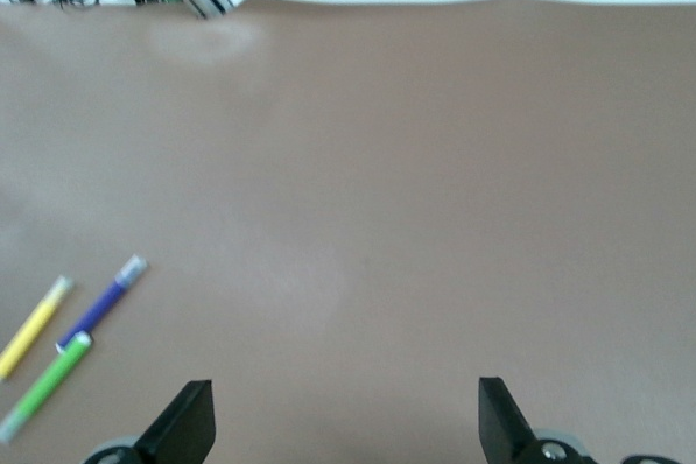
Along the tool axis, the marker at (135, 266) sits beyond the tool tip by 13.6 in.
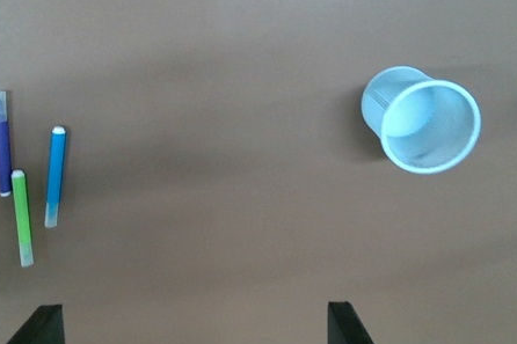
Along the tool axis, the blue cup at (426, 118) sits beyond the tool tip by 13.3 in.
